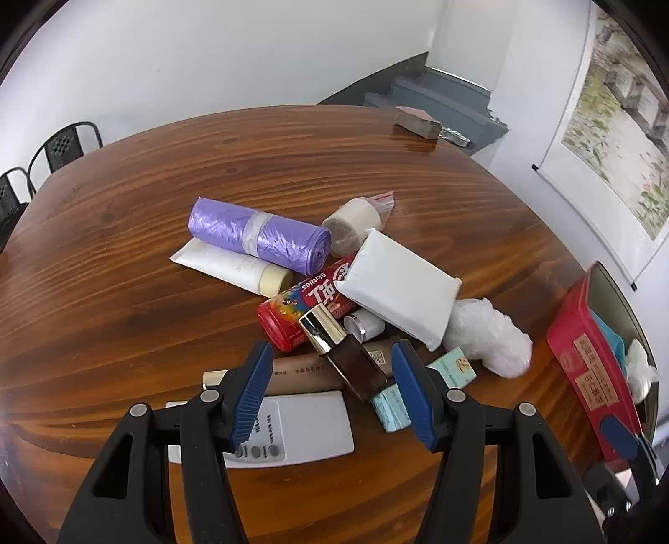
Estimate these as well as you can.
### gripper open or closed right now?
open

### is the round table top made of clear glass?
no, it's brown wood grain

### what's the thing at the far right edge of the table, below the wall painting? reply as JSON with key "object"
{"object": "red bin"}

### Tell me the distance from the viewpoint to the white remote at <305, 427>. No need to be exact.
Approx. 0.12 m

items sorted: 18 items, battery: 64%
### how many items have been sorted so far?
18 items

